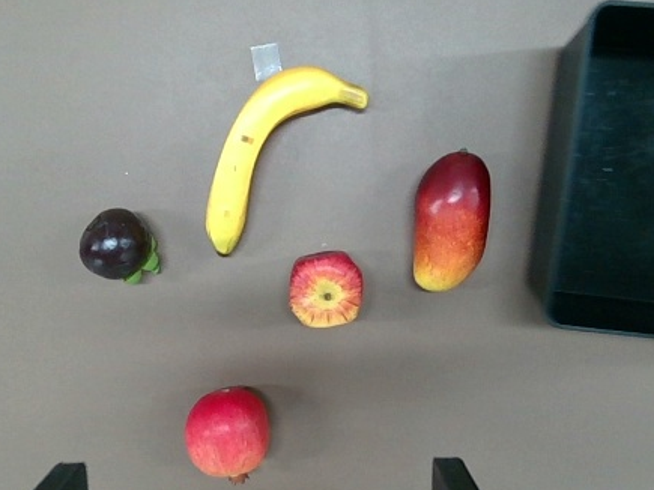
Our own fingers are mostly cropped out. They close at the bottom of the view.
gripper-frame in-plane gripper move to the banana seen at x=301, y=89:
1.0 centimetres right, 17.0 centimetres up
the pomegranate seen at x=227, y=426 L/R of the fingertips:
left
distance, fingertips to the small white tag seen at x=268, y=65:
42.1 centimetres
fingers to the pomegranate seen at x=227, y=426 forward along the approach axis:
33.6 centimetres
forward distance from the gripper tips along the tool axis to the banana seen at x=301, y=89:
33.9 centimetres
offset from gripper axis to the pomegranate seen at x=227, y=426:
5.4 centimetres left, 11.9 centimetres down
